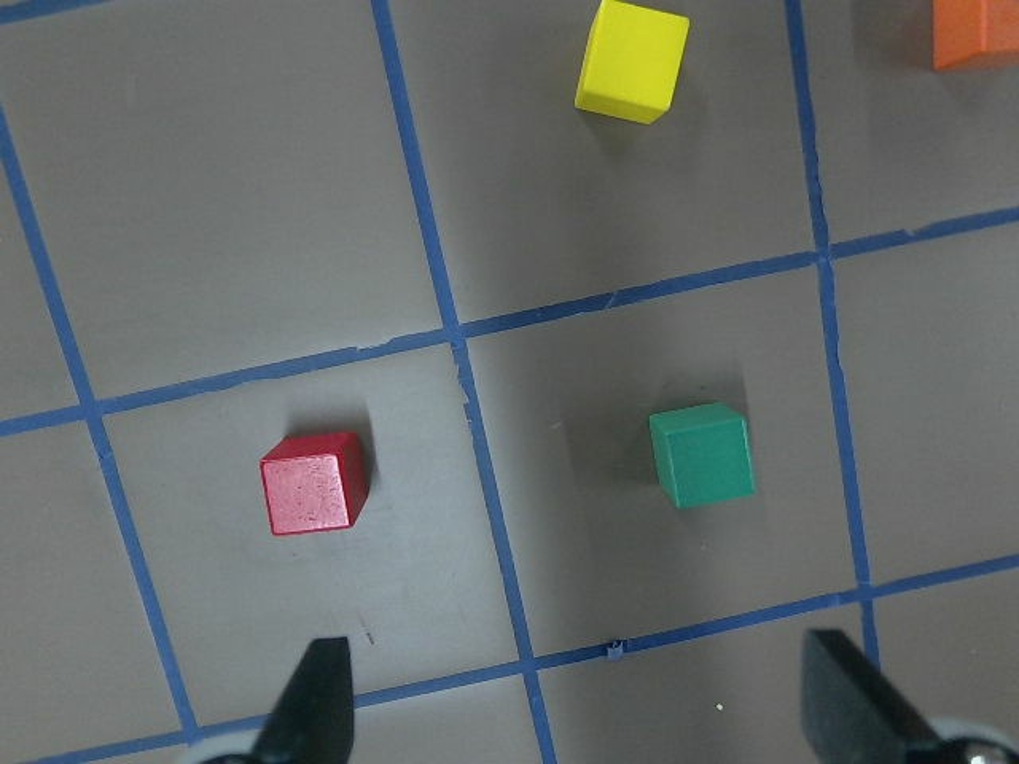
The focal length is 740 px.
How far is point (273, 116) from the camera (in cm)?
45.4
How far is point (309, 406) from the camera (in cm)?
48.7
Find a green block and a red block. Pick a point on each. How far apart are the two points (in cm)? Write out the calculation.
Green block: pixel (702, 444), depth ≈ 44.7 cm
Red block: pixel (312, 476), depth ≈ 44.1 cm
Gap across the image ≈ 23.5 cm
Depth gap = 44.7 - 44.1 = 0.6 cm
Straight-line distance = sqrt(gap across the image^2 + depth gap^2) = sqrt(23.5^2 + 0.6^2) = 23.5 cm
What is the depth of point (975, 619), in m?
0.53
